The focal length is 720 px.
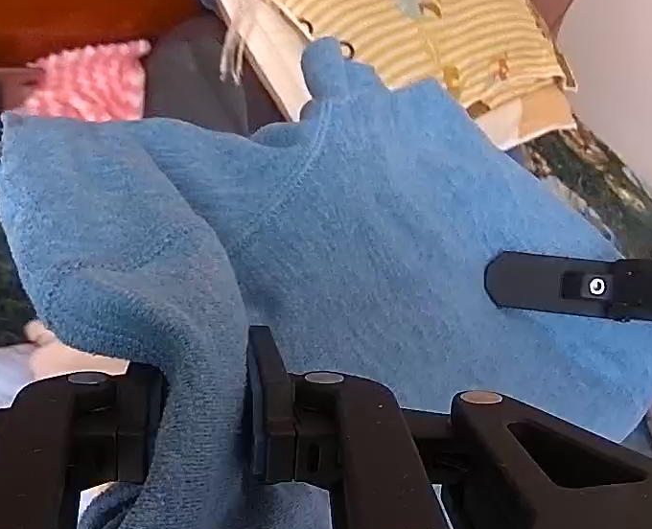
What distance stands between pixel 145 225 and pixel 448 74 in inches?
18.47

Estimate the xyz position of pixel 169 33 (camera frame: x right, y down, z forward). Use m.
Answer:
(-0.135, -0.203, 0.596)

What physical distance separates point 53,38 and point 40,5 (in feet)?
0.130

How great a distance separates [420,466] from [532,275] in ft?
0.479

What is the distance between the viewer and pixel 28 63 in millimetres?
523

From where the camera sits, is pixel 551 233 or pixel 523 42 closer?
pixel 551 233

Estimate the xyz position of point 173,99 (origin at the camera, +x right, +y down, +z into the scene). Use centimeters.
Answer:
(-12.6, -13.7, 57.4)

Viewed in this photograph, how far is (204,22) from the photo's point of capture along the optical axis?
0.572 m

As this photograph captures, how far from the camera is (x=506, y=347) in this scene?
0.212m

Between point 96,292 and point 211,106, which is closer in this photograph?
point 96,292

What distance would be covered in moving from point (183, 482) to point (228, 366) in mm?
22

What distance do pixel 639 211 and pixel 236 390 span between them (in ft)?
4.711

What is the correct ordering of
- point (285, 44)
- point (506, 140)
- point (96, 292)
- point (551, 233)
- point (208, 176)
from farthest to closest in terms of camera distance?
point (506, 140) → point (285, 44) → point (551, 233) → point (208, 176) → point (96, 292)

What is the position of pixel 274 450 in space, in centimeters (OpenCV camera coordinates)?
(-0.7, 2.8, 10.5)

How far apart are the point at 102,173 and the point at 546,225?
0.150 m

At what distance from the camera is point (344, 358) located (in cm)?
17.8

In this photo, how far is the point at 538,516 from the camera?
72mm

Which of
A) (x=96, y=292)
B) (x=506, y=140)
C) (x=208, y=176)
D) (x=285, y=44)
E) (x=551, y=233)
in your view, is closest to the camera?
(x=96, y=292)

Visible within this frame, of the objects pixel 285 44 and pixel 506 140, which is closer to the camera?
pixel 285 44

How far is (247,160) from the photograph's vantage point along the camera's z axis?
182 mm

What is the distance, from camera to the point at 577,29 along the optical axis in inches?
67.23

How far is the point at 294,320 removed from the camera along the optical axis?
0.174 m

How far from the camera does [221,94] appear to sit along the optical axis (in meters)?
0.546
